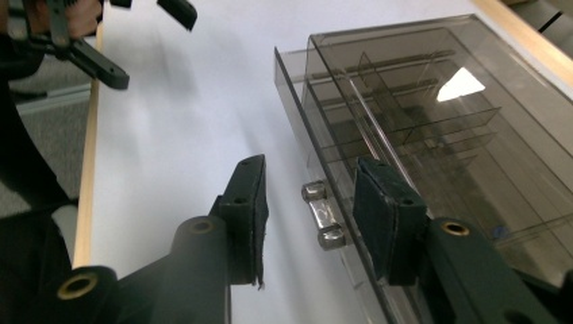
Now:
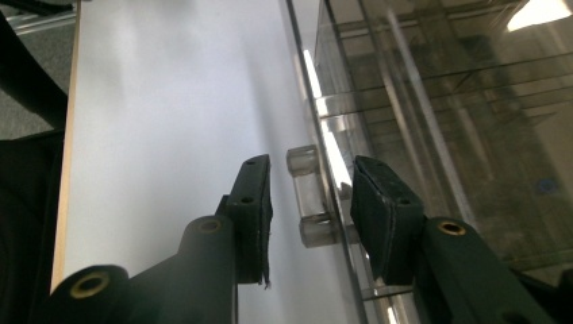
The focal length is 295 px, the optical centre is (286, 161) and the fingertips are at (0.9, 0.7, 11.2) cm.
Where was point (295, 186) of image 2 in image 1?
[311, 208]
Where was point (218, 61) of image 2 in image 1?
[220, 132]
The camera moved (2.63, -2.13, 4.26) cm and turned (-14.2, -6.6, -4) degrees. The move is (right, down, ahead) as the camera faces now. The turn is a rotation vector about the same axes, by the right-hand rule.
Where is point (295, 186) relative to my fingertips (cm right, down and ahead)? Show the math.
Match in image 1: (311, 208)
Lens distortion: small
With the camera's turn undone = (311, 208) rotated by (14.2, 6.6, 4) degrees = (345, 137)
Parallax in x = 345 − 295 = 50 px
Pixels from centre = 345 − 286 = 59 px
Depth = (focal length × move right − pixels from centre × move ahead) ÷ parallax = (295 × 2.63 − 59 × 4.26) ÷ 50 = (775.85 − 251.34) ÷ 50 = 524.51 ÷ 50 = 10.5 cm
Right of the camera = (x − centre x) × depth ÷ focal length = (295 − 286) × 10.5 ÷ 295 = 0.3 cm
Down from the camera = (y − centre y) × depth ÷ focal length = (186 − 161) × 10.5 ÷ 295 = 0.9 cm
From the fingertips = (right, down, depth) − fingertips = (0.3, 0.9, 10.5) − (0.9, 0.7, 11.2) = (-0.6, 0.2, -0.7) cm
Would closing now pinch that exact spot? yes
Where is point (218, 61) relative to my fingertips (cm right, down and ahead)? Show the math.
Match in image 1: (220, 132)
Lens distortion: small
With the camera's turn undone = (220, 132) rotated by (14.2, 6.6, 4) degrees = (257, 52)
Parallax in x = 257 − 218 = 39 px
Pixels from centre = 257 − 286 = -29 px
Depth = (focal length × move right − pixels from centre × move ahead) ÷ parallax = (295 × 2.63 − (-29) × 4.26) ÷ 39 = (775.85 − (-123.54)) ÷ 39 = 899.39 ÷ 39 = 23.1 cm
Right of the camera = (x − centre x) × depth ÷ focal length = (218 − 286) × 23.1 ÷ 295 = -5.3 cm
Down from the camera = (y − centre y) × depth ÷ focal length = (61 − 161) × 23.1 ÷ 295 = -7.8 cm
From the fingertips = (right, down, depth) − fingertips = (-5.3, -7.8, 23.1) − (0.9, 0.7, 11.2) = (-6.2, -8.5, 11.9) cm
Would closing now pinch that exact spot? no
